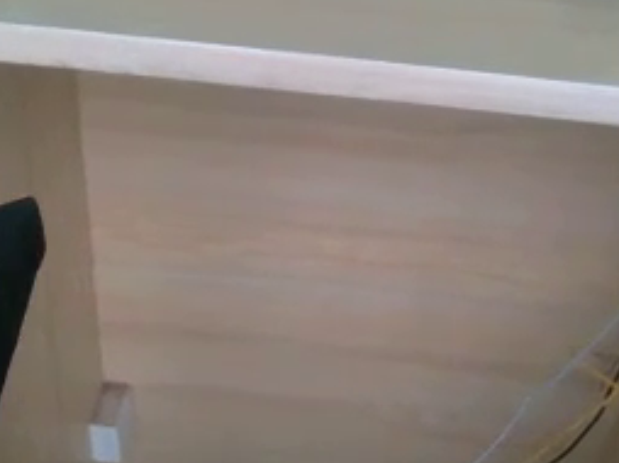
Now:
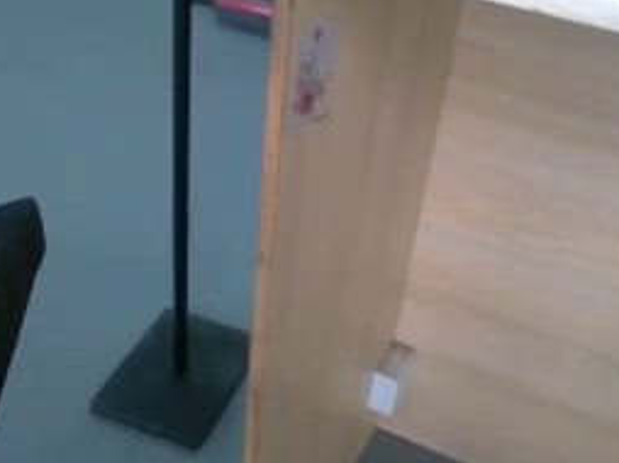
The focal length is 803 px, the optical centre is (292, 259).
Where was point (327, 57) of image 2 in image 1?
out of view
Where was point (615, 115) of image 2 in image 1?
[261, 108]
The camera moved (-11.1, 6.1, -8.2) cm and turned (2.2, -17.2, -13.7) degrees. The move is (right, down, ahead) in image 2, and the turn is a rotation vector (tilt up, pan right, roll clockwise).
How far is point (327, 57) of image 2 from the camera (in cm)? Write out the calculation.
Match in image 1: out of view, so can't triangulate
Depth by eye ~ 61.9 cm
